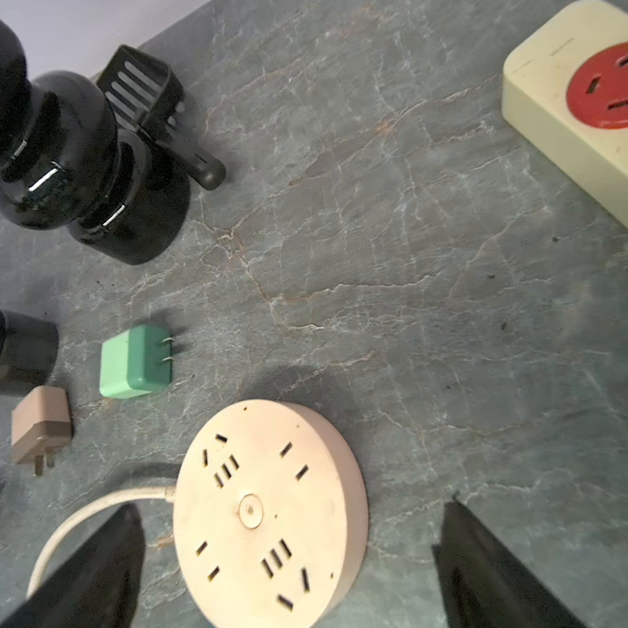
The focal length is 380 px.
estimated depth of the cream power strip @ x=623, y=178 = 0.151 m
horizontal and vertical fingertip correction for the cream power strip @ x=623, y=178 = right 0.133 m, up 0.065 m
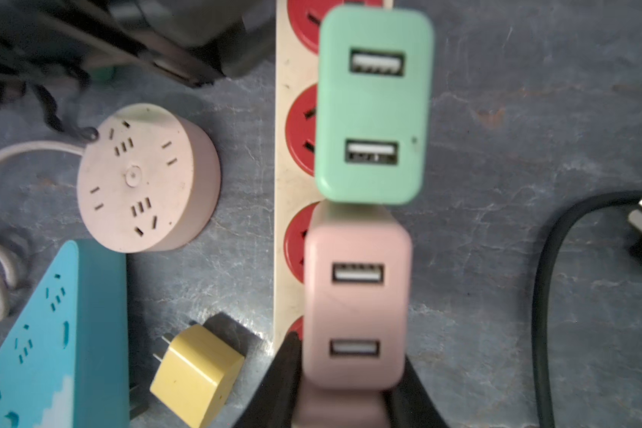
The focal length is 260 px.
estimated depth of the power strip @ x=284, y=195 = 0.101 m
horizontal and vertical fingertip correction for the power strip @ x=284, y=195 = left 0.022 m, up 0.045 m
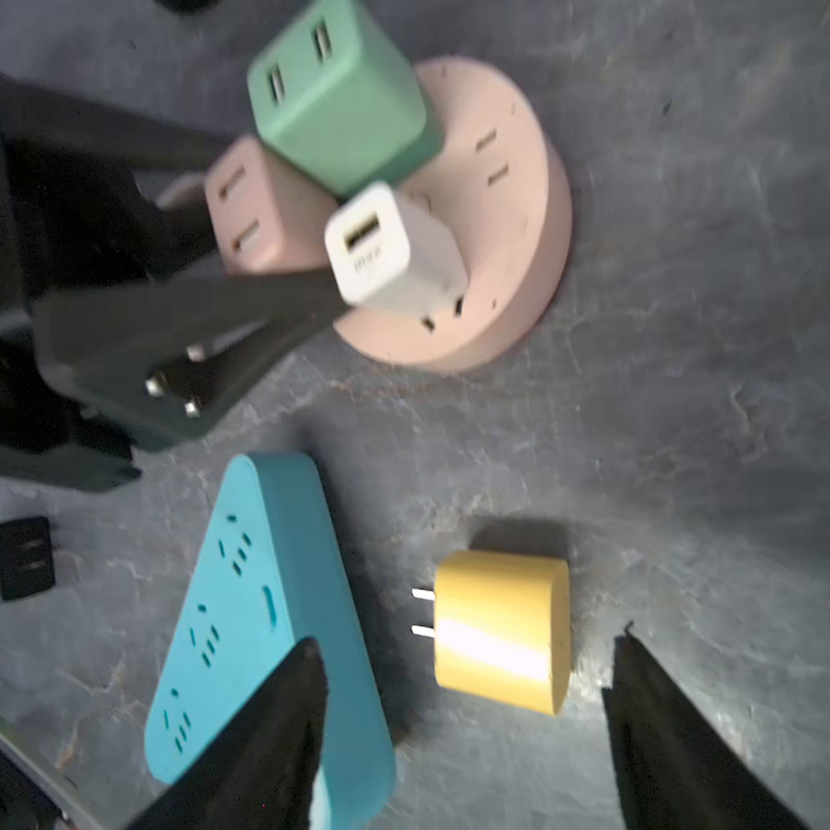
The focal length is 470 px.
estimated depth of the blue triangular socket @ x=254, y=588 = 0.181 m
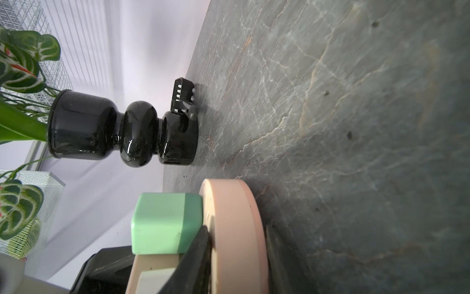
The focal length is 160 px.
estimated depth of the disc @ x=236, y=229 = 0.078 m
